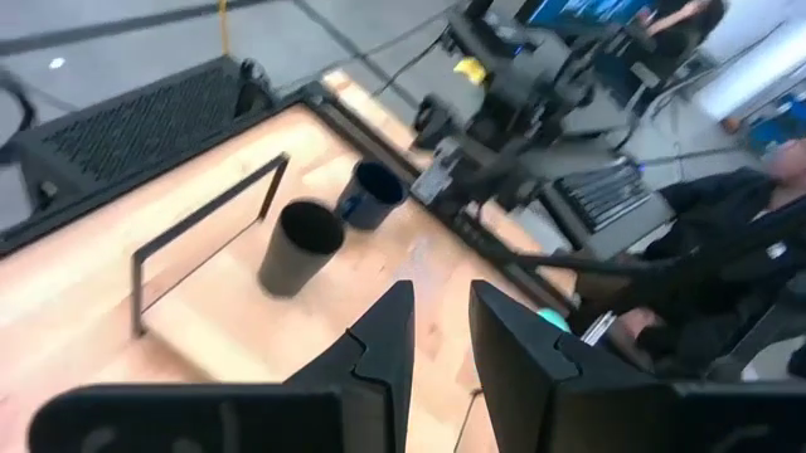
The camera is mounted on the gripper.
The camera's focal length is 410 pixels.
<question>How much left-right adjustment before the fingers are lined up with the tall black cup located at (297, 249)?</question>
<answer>Just about 4.9 in to the left.</answer>
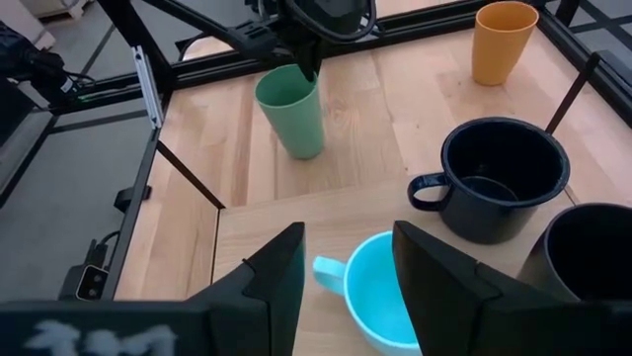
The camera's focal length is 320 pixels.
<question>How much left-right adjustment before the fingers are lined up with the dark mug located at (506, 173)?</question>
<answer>Just about 7.6 in to the right.</answer>
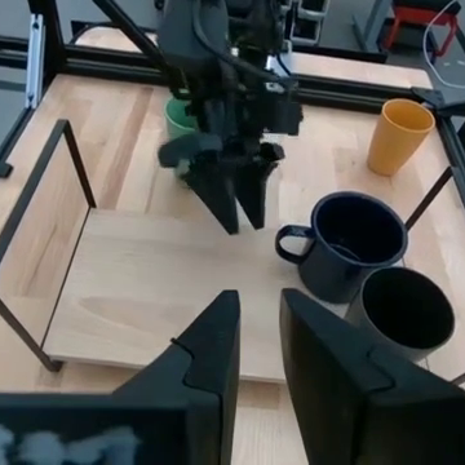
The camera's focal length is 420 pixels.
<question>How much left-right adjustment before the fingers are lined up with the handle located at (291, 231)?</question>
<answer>Just about 2.7 in to the right.</answer>
